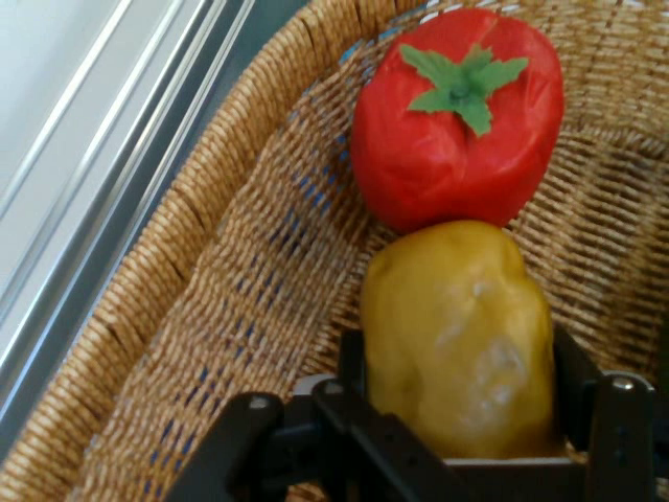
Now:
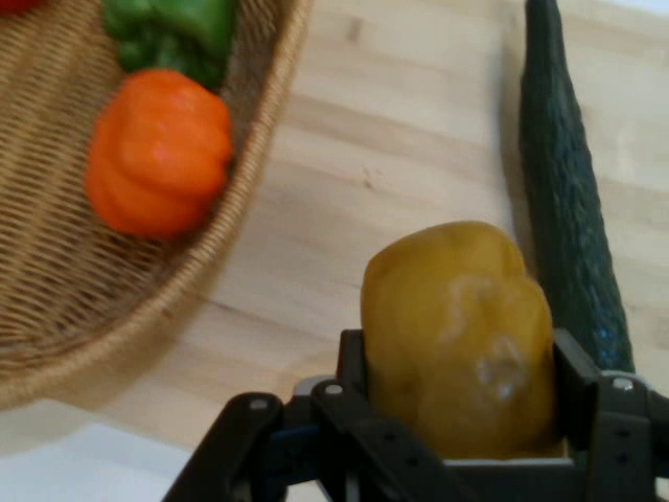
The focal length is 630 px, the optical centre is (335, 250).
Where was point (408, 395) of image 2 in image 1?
moved
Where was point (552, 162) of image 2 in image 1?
out of view
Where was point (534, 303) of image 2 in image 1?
moved
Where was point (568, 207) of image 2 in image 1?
out of view
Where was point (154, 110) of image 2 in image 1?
out of view
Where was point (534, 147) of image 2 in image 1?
out of view
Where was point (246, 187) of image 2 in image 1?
out of view
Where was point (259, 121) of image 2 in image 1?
out of view
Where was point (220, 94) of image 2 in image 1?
out of view
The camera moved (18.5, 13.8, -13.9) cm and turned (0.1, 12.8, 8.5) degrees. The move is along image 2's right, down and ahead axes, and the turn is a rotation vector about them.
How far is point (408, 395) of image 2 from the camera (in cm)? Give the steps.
Match in image 1: it moved, so can't triangulate
Depth by eye ≈ 15.3 cm
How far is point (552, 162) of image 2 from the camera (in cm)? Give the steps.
Match in image 1: out of view, so can't triangulate
Depth by eye ≈ 33.7 cm
